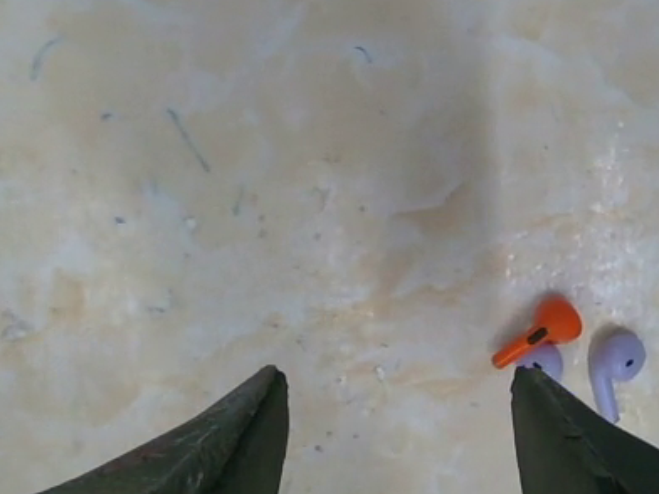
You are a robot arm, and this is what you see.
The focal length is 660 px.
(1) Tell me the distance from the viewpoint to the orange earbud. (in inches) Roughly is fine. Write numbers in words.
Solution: nine inches
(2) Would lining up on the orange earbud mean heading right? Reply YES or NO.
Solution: YES
